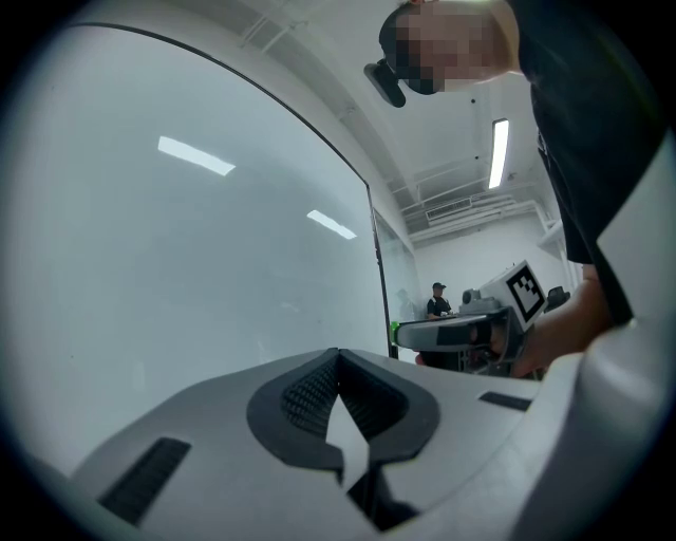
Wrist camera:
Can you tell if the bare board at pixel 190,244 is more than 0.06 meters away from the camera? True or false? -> true
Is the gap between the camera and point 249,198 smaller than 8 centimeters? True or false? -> false
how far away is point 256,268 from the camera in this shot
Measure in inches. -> 7.1 inches
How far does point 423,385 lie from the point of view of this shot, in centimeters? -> 5.6 centimeters
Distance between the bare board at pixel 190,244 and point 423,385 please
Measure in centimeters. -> 21.0 centimeters
